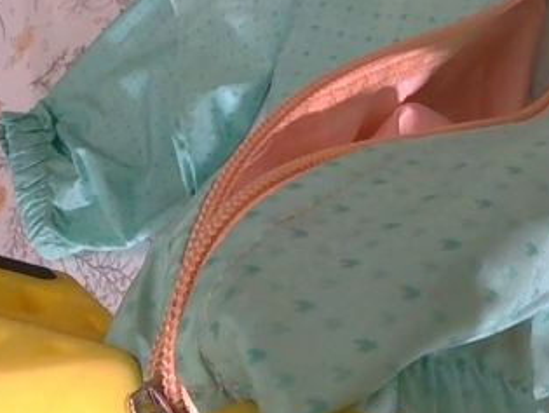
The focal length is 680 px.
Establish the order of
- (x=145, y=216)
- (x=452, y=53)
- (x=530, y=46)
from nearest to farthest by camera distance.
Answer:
(x=452, y=53)
(x=530, y=46)
(x=145, y=216)

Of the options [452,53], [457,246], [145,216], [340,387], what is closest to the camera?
[340,387]

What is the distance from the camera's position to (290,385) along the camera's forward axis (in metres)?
0.079

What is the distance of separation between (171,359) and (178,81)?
239 mm

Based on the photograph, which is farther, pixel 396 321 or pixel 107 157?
pixel 107 157

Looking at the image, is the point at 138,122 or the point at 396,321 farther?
the point at 138,122

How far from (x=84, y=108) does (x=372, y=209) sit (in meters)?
0.303

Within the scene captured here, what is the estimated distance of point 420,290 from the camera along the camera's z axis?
9.2cm

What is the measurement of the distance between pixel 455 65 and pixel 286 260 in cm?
11.8

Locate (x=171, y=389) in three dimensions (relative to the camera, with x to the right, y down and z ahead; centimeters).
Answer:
(-1.5, 2.7, 10.1)

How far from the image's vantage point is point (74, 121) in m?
0.381

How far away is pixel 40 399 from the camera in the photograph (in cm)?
11.0

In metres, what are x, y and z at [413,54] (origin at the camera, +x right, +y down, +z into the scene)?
(0.035, -0.038, 0.171)

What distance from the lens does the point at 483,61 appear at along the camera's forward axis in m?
0.203

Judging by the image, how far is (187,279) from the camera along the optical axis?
0.100 m

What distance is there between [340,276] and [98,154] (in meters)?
0.273

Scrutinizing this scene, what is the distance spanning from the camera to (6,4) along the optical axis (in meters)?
0.462

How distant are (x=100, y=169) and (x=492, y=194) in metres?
0.255

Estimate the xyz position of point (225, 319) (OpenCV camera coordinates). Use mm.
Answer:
(-6, 15, 89)

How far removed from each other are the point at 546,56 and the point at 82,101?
0.849 feet

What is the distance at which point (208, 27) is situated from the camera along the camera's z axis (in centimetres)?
33.0

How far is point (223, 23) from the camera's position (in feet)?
1.059

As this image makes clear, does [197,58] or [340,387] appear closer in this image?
[340,387]
